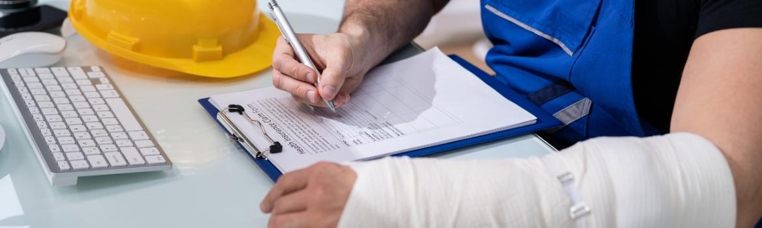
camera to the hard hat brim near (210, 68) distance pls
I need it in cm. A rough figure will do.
Roughly 122 centimetres.
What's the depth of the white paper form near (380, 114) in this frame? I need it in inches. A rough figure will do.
Roughly 45 inches.
